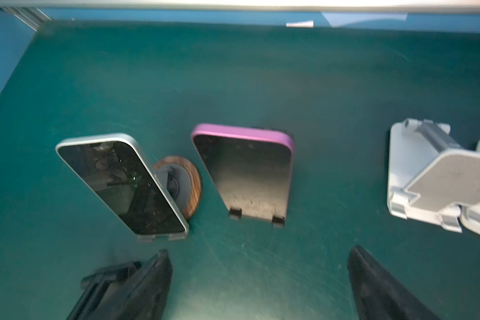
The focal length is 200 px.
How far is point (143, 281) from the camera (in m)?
0.076
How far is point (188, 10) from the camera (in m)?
0.352
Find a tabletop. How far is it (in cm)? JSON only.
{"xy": [308, 77], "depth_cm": 31.3}
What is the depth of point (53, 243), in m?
0.287
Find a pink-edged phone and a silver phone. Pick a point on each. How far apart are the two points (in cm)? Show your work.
Pink-edged phone: pixel (243, 173), depth ≈ 16.1 cm
Silver phone: pixel (120, 182), depth ≈ 19.7 cm
Gap across the image ≈ 12.7 cm
Depth gap = 19.7 - 16.1 = 3.6 cm
Straight-line distance = sqrt(gap across the image^2 + depth gap^2) = sqrt(12.7^2 + 3.6^2) = 13.2 cm
